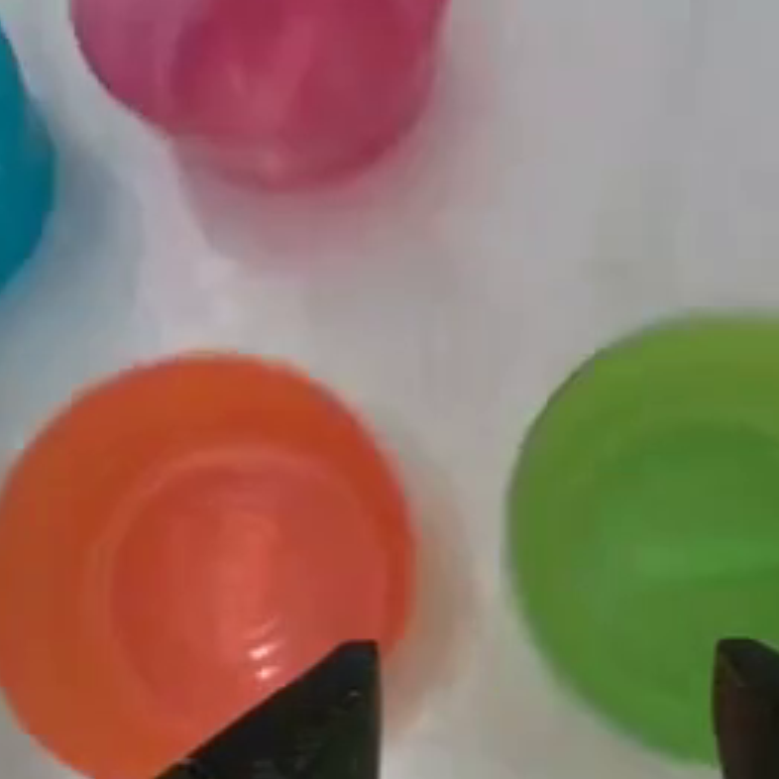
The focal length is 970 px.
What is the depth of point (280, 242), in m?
0.320
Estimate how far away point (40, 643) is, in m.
0.274
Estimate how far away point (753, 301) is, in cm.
30.3
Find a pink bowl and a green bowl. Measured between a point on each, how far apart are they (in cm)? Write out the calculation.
Pink bowl: at (269, 63), depth: about 32.0 cm
Green bowl: at (738, 480), depth: about 28.6 cm
Offset across the image: about 20.3 cm
Depth offset = 32.0 - 28.6 = 3.4 cm
Straight-line distance = sqrt(offset across the image^2 + depth offset^2) = sqrt(20.3^2 + 3.4^2) = 20.6 cm
